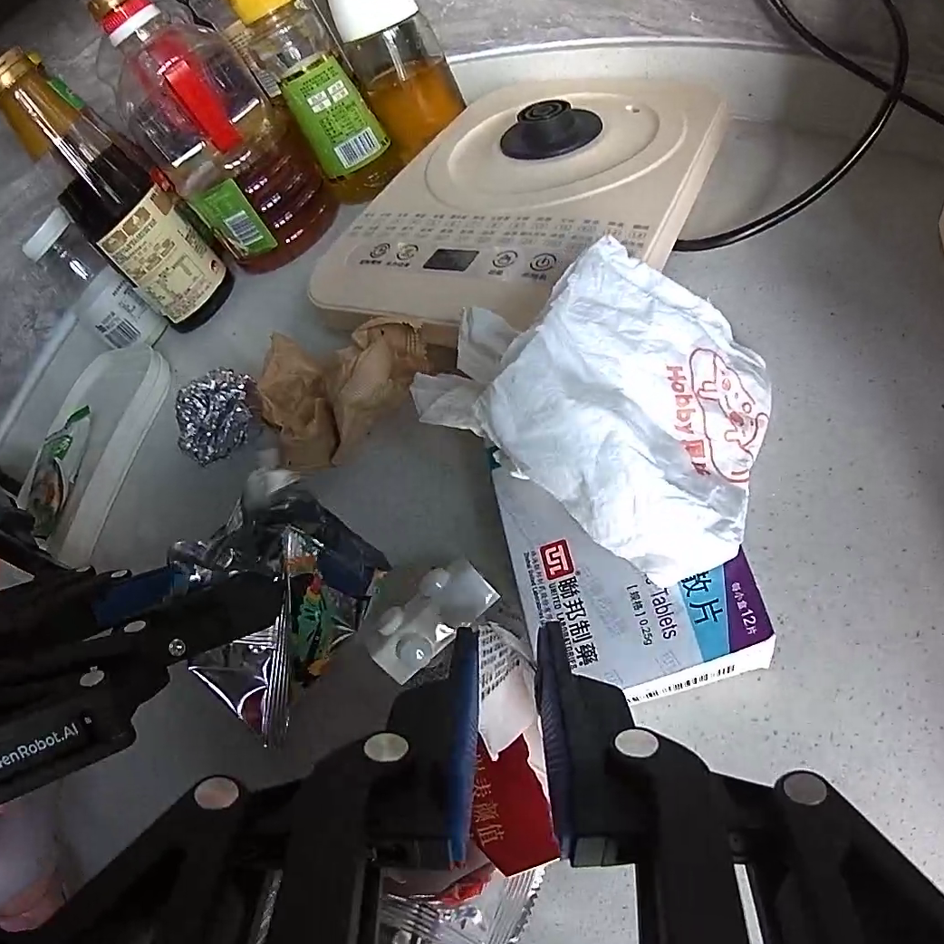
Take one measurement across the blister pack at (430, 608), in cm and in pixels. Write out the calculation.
Physical size: about 4.1 cm
Opposite edges: (374, 659), (475, 569)
Size in the image = sqrt((475 - 374)^2 + (659 - 569)^2) = 135 px
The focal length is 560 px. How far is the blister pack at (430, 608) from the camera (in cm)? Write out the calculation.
Depth = focal length * physical size / size in the image = 560 * 4.1 / 135 = 17.0 cm
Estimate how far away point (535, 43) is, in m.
0.282
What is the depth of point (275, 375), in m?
0.220
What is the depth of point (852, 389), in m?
0.172
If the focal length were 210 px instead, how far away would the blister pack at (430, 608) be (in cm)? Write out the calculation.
Depth = focal length * physical size / size in the image = 210 * 4.1 / 135 = 6.4 cm
